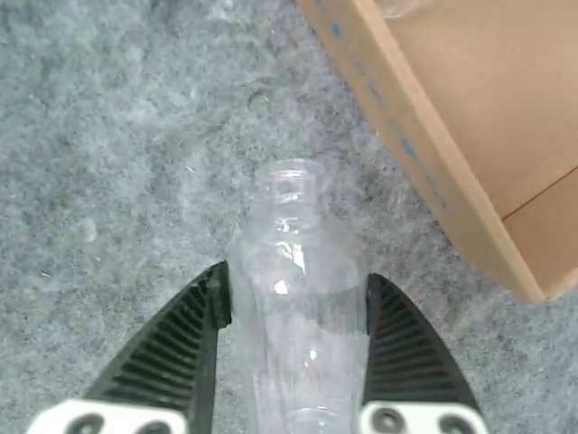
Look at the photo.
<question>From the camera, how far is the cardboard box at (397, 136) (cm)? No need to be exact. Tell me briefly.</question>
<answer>About 15 centimetres from the camera.</answer>
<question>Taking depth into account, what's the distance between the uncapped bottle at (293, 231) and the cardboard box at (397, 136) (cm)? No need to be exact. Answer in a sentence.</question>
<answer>They're about 5 centimetres apart.</answer>
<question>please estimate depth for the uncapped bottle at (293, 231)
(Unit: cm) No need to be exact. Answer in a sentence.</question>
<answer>The uncapped bottle at (293, 231) sits about 15 centimetres away.</answer>
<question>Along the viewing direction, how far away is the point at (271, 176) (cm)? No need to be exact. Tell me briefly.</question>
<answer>16 centimetres or so.</answer>
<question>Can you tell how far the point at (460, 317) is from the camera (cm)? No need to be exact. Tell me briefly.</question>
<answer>Depth: 19 centimetres.</answer>
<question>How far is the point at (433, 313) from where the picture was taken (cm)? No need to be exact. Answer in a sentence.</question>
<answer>Its depth is about 19 centimetres.</answer>
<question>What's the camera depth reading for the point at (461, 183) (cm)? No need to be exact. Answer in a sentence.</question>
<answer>The camera is 12 centimetres from the point at (461, 183).</answer>
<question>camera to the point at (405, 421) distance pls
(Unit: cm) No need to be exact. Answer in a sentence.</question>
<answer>I'd say 8 centimetres.</answer>
